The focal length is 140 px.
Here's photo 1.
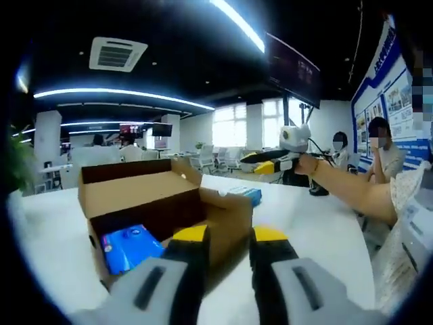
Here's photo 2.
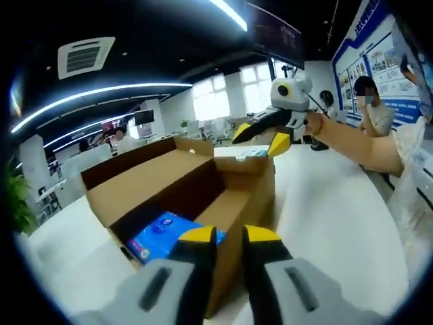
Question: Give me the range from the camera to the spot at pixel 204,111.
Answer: about 510.4 cm

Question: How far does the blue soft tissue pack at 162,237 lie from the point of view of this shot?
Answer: about 15.7 cm

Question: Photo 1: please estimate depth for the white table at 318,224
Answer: about 30.0 cm

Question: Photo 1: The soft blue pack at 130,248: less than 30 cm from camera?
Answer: yep

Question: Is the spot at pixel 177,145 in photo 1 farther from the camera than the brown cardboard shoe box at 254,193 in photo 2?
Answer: yep

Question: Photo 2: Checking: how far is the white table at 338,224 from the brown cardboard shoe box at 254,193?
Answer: about 17.6 cm

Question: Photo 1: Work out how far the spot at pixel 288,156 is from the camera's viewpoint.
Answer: about 33.4 cm

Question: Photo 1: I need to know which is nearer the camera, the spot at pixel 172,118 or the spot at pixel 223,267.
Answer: the spot at pixel 223,267

